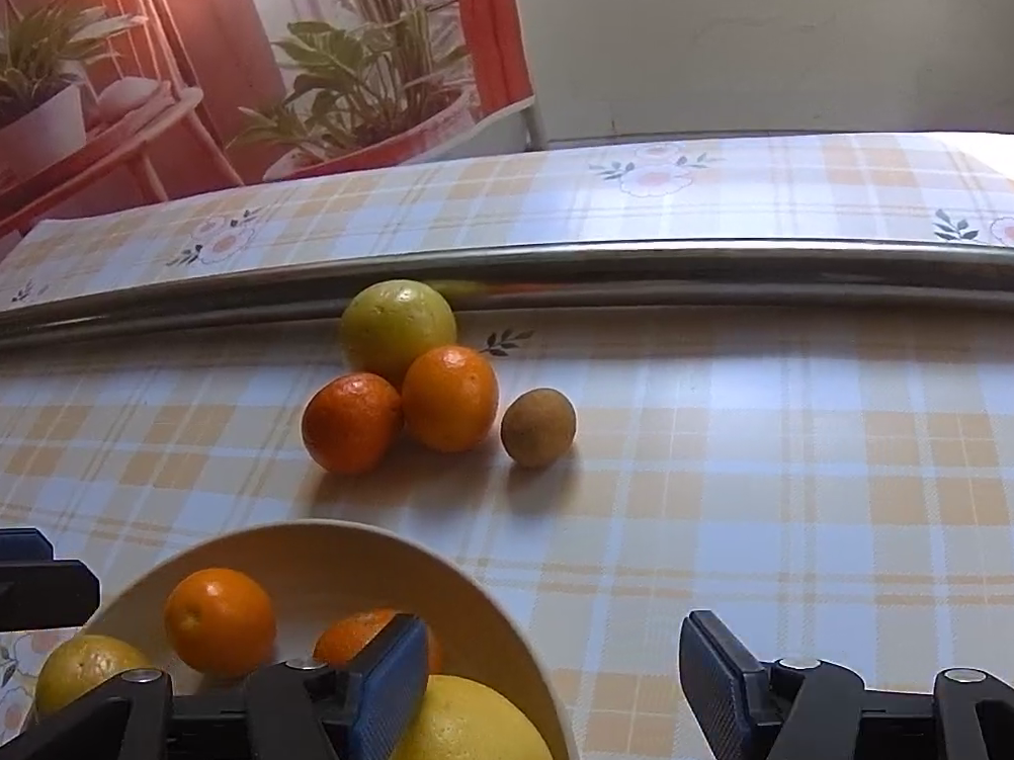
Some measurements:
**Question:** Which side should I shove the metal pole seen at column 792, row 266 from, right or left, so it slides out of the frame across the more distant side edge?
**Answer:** right

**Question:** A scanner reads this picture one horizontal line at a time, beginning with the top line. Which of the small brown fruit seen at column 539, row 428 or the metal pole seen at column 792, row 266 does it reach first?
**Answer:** the metal pole

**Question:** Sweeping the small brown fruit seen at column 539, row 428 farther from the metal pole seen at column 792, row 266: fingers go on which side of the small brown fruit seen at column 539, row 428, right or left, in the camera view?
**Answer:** right

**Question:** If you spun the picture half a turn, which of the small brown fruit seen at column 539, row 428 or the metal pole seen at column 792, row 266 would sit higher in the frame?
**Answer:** the small brown fruit

